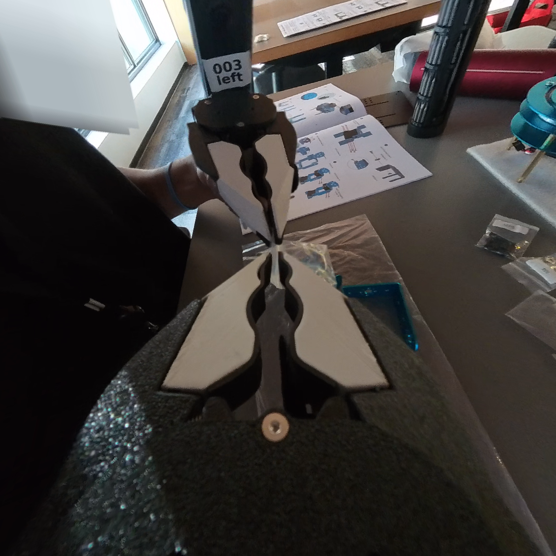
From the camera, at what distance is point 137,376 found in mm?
66

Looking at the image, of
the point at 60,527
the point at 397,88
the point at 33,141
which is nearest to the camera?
the point at 60,527

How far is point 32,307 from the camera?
0.179m

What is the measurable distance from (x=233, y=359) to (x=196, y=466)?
0.092 feet

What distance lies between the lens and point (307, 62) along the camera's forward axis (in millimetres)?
877

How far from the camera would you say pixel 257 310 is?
0.105 meters

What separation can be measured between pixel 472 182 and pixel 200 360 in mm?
401

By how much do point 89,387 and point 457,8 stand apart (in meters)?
0.558

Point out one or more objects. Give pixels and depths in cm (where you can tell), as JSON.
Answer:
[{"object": "crumpled small clear packet", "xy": [313, 255]}, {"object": "open booklet", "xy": [361, 156], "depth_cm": 38.8}, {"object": "black cylinder", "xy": [436, 90], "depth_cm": 33.4}, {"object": "bag", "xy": [346, 240], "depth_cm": 29.9}, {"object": "blue bracket", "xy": [404, 309], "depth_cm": 21.5}]

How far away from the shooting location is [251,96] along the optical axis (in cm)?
21.4

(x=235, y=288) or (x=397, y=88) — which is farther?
(x=397, y=88)

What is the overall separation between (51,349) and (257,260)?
0.630ft

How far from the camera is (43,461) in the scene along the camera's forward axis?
17.0 centimetres

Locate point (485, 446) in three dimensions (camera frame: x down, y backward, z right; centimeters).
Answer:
(12.3, -17.1, 15.2)

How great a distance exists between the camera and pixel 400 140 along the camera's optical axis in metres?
0.394

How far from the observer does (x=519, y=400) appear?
18.1cm

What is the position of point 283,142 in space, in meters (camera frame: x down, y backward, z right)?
(-0.113, -0.194, 0.004)

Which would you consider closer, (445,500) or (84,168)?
(445,500)
